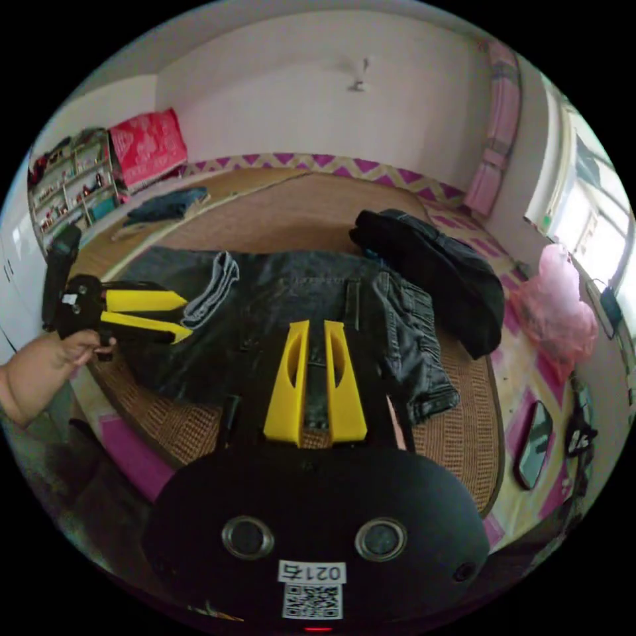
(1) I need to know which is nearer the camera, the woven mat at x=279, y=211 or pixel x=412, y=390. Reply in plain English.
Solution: In this photo, of the woven mat at x=279, y=211 and pixel x=412, y=390, the one closer to the camera is pixel x=412, y=390.
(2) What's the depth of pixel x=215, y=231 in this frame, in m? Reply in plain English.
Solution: The estimated depth of pixel x=215, y=231 from the camera is 0.483 meters.
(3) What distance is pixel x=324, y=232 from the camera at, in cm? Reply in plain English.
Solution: The depth of pixel x=324, y=232 is 50.8 centimeters.
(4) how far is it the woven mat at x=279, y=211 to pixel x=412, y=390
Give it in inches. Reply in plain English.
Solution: The distance from the woven mat at x=279, y=211 to pixel x=412, y=390 is 26.7 inches.
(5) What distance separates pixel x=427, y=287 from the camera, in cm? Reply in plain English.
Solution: The camera sees pixel x=427, y=287 at a depth of 30.9 centimeters.
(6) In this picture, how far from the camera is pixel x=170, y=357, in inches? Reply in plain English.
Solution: The camera sees pixel x=170, y=357 at a depth of 8.9 inches.
